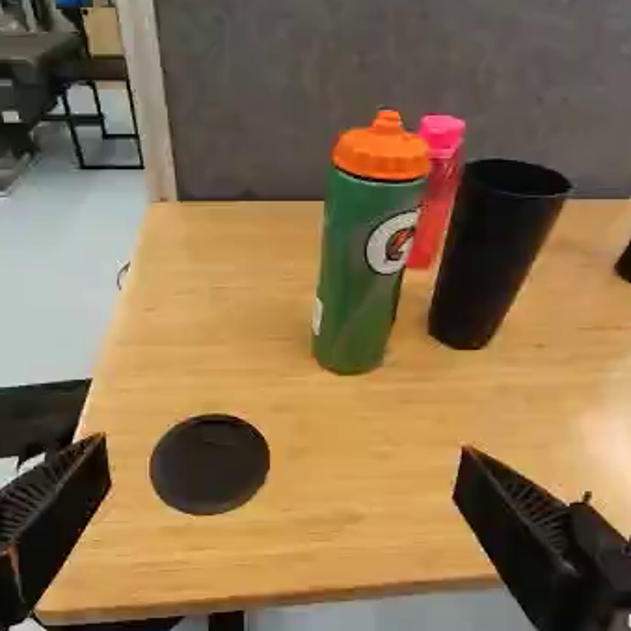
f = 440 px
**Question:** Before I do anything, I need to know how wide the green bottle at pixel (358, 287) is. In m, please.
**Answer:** roughly 0.066m

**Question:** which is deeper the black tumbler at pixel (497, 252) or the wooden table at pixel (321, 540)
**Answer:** The black tumbler sits farther back.

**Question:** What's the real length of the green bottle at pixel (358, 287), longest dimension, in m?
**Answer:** Looks like 0.217m.

